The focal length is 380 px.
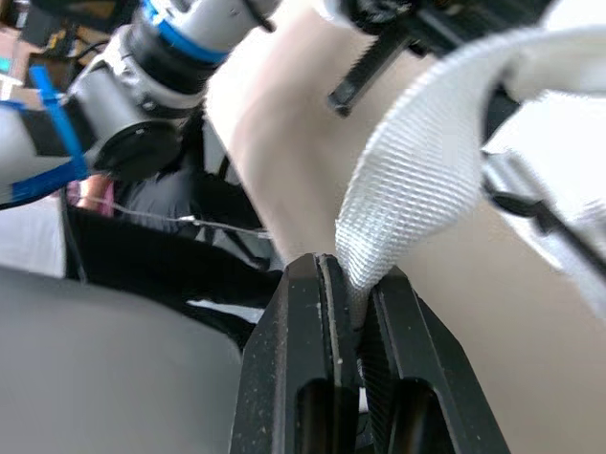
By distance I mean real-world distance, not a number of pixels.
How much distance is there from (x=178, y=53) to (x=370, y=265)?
211 millimetres

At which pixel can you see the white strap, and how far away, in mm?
(418, 178), 64 mm

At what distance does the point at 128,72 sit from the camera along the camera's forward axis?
24.0cm

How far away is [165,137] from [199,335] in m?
0.141

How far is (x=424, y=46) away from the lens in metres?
0.139

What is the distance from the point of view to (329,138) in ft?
0.846

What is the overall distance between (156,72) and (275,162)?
0.106m

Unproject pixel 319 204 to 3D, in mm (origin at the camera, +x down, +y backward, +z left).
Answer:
(-15, -251, -11)

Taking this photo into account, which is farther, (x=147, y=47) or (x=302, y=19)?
(x=302, y=19)

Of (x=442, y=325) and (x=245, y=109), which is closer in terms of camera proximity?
(x=442, y=325)

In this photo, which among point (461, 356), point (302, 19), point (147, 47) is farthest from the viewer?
point (302, 19)

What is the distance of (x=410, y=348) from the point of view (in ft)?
0.203

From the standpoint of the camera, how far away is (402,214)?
6.6 centimetres

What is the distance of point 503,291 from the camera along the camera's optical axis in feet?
0.505

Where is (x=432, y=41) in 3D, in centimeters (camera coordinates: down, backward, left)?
(-6.7, -13.3, -4.6)

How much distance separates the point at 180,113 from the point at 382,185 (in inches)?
9.04

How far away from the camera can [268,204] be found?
0.294 metres

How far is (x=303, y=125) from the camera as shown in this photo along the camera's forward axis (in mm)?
282
